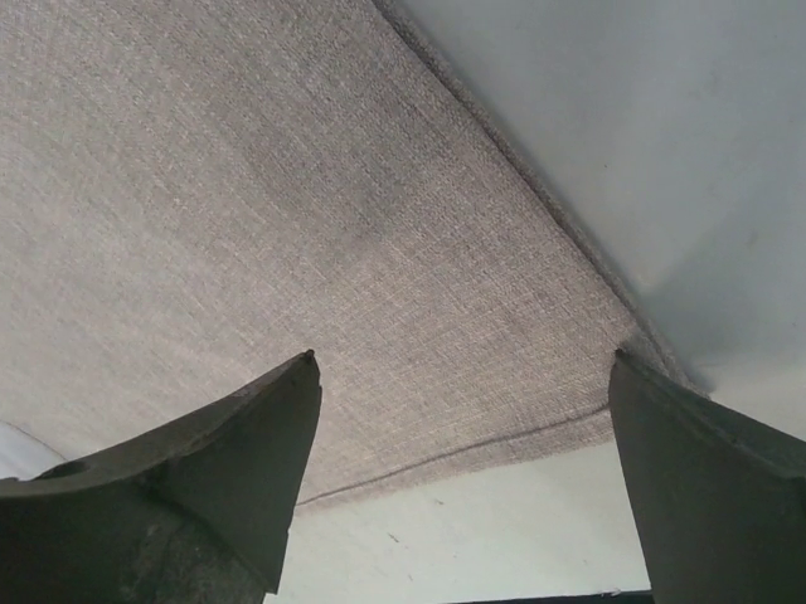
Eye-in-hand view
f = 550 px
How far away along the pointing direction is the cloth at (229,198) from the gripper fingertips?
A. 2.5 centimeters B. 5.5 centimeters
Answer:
B. 5.5 centimeters
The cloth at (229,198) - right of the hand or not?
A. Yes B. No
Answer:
B. No
